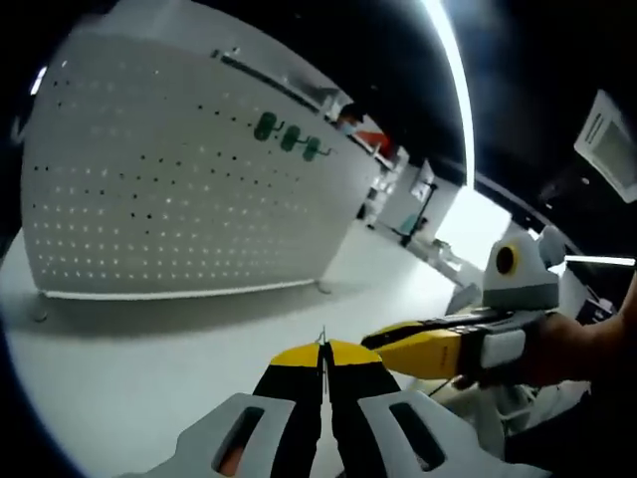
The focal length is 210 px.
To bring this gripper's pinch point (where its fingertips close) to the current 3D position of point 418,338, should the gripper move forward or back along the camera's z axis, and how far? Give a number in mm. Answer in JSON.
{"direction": "back", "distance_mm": 25}

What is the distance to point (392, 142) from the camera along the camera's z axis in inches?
172.63

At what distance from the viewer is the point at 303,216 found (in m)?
0.428

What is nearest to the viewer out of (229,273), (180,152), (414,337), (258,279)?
(414,337)

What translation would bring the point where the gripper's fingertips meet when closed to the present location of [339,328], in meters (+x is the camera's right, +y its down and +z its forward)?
(0.045, 0.145, 0.336)

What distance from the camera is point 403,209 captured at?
16.316ft

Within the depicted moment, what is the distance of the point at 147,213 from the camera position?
0.211 metres

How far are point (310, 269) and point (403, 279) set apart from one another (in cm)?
66.8

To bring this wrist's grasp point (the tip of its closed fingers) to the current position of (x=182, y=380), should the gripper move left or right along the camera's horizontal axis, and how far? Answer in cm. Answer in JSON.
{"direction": "left", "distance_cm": 17.8}

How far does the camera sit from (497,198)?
12.837 ft

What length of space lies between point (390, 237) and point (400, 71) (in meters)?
2.312

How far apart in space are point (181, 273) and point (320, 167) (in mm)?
315

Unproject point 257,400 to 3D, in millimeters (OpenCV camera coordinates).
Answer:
(-21, 51, 53)

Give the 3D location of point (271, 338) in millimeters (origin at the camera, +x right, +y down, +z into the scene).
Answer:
(-90, 169, 344)

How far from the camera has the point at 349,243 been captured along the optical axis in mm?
1163

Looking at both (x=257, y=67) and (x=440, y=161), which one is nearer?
(x=257, y=67)

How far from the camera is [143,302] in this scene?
0.250 m

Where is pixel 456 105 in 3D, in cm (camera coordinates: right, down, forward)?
(200.8, -205.6, 216.6)

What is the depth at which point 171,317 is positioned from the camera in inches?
10.45

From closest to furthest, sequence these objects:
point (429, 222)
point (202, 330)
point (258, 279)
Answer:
point (202, 330) → point (258, 279) → point (429, 222)

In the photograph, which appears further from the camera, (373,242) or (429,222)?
(429,222)

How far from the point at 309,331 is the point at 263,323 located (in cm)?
9.7

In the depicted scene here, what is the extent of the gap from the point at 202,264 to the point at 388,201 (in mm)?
5311

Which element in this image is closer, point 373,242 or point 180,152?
point 180,152

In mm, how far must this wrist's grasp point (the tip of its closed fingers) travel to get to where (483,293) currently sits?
161

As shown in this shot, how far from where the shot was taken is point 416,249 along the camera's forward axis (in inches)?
124.04

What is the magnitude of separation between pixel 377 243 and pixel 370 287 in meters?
0.827
